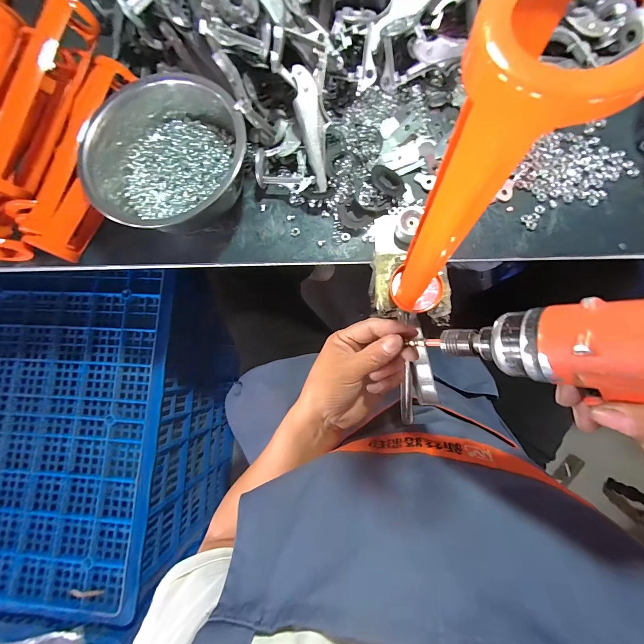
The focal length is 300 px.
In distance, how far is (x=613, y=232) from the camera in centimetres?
34.4

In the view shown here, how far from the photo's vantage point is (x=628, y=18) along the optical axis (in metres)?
0.335

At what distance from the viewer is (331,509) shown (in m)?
0.216

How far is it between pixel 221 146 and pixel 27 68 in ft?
0.758

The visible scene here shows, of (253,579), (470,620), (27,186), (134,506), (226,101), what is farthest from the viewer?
(134,506)

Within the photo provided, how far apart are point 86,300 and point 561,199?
0.805 metres

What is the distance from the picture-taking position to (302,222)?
1.233ft

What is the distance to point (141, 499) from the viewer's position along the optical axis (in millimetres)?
522

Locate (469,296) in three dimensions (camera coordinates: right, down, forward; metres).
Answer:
(0.476, -0.081, 0.955)

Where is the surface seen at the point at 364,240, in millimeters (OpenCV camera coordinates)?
(52, -101, 363)

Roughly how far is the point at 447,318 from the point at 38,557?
2.688ft

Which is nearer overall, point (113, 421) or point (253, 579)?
point (253, 579)

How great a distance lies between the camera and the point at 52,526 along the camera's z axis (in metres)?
0.548

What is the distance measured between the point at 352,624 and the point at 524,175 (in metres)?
0.458

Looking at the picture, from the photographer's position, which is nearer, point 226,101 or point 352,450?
point 352,450

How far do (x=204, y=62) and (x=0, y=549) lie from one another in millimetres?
903

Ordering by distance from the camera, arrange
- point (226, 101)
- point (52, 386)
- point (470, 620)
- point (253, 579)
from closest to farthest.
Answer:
point (470, 620)
point (253, 579)
point (226, 101)
point (52, 386)

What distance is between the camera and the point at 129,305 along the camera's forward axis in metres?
0.586

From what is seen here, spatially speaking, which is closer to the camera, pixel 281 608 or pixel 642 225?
pixel 281 608

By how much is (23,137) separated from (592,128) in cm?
69.8

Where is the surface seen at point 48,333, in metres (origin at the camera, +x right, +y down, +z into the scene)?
(-0.555, 0.022, 0.599)

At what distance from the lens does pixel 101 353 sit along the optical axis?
0.577m

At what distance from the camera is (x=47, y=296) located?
0.600 metres
